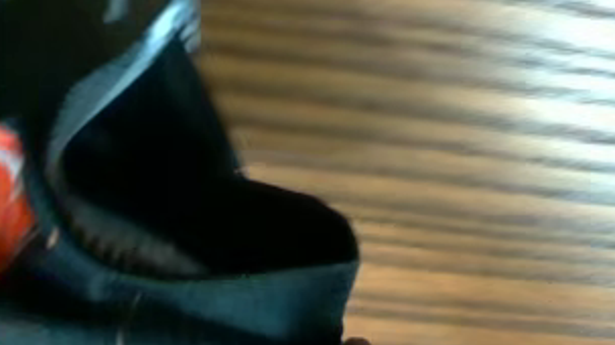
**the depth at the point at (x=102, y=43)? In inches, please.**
about 3.8 in

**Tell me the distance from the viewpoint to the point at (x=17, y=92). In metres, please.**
about 0.099 m

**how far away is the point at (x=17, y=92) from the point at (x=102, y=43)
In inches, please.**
about 0.6 in

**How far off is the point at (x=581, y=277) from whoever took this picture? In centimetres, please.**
about 16.1 cm

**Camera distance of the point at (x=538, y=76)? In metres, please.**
about 0.115 m

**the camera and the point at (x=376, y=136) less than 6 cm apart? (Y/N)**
N

